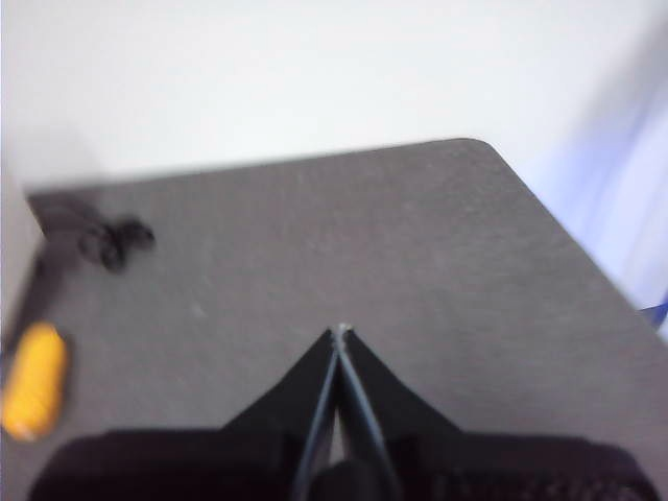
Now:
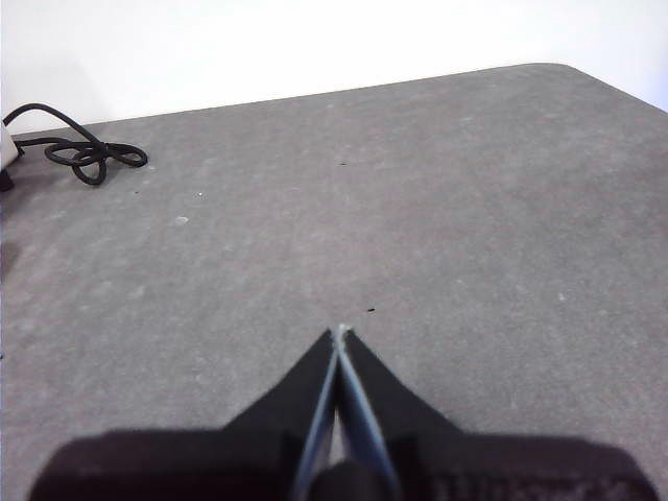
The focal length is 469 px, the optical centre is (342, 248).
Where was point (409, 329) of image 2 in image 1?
hidden
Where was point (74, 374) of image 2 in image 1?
hidden
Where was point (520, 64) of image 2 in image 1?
[452, 138]
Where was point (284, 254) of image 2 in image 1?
[280, 346]
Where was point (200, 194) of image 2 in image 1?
[207, 282]
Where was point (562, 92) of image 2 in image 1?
[480, 179]
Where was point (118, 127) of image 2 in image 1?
[118, 194]
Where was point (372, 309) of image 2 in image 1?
hidden
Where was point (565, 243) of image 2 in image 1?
[465, 342]
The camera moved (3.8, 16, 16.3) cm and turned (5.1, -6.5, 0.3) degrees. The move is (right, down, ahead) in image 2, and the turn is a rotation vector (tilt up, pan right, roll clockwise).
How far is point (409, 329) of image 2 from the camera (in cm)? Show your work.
In image 1: hidden, so can't triangulate
Depth: about 29.9 cm
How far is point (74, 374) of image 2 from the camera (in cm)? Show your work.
In image 1: hidden, so can't triangulate
Depth: about 29.6 cm
